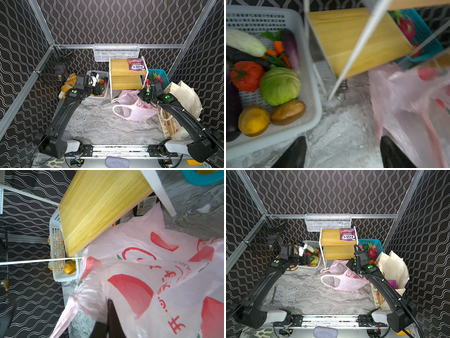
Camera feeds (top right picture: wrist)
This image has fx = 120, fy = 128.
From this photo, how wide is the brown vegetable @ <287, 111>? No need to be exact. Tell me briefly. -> Around 0.05 m, I'd say.
